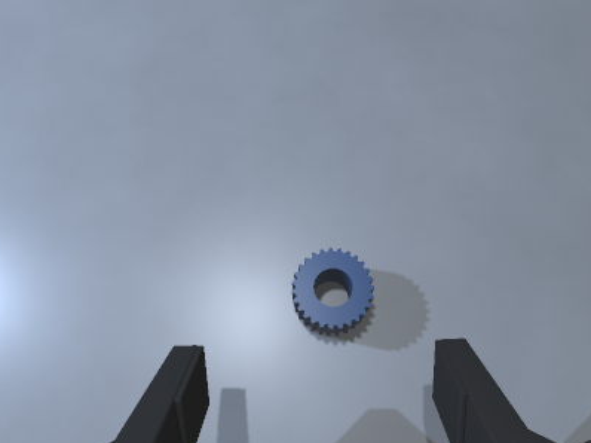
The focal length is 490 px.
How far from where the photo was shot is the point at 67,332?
226mm

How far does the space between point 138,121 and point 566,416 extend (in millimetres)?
252

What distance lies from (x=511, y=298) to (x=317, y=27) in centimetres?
18.3

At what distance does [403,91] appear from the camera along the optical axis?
269 millimetres

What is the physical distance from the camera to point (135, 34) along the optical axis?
0.28 m

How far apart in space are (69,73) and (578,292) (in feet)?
0.94

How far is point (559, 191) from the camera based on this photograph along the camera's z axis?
0.24m

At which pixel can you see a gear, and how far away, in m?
(339, 274), 0.216 m

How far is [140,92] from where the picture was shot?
271mm

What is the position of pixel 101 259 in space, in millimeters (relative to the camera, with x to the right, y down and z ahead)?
(-92, 18, 238)

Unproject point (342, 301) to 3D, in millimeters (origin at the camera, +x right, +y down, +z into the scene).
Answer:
(23, 38, 228)

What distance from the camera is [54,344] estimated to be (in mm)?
224

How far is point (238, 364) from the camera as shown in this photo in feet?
0.72

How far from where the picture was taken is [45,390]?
0.22 meters
